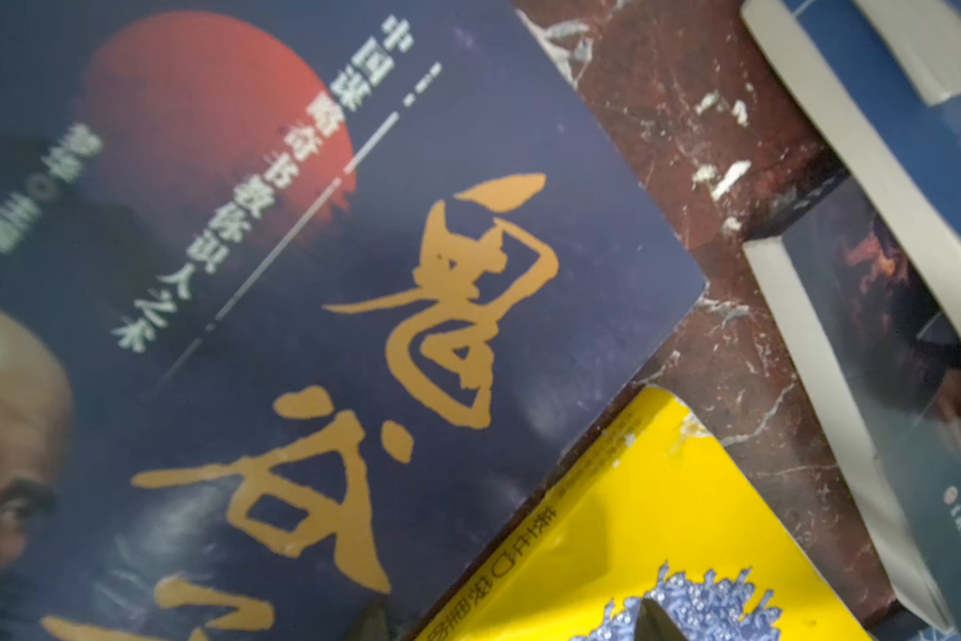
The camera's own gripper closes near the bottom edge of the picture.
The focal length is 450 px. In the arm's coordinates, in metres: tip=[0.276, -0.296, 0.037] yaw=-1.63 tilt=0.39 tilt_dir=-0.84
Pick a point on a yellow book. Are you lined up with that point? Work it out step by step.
Yellow book: pixel (598, 522)
Where the gripper would land: (499, 589)
Offset right in the image ≈ 0.024 m
Offset up in the image ≈ 0.012 m
Image right, in the arm's axes = (cos(yaw), sin(yaw)) = (cos(-1.63), sin(-1.63)) = (-0.059, -0.998)
Image up, in the arm's axes = (-sin(yaw), cos(yaw)) = (0.998, -0.059)
Move = offset right * image right + offset up * image up = 0.024 * (-0.059, -0.998) + 0.012 * (0.998, -0.059) = (0.011, -0.025) m
New position = tip + move = (0.276, -0.296) + (0.011, -0.025) = (0.287, -0.321) m
Distance to move = sqrt(0.011^2 + (-0.025)^2) = 0.027 m
Lined up (within 0.02 m)? 0.027 >= 0.02, so no
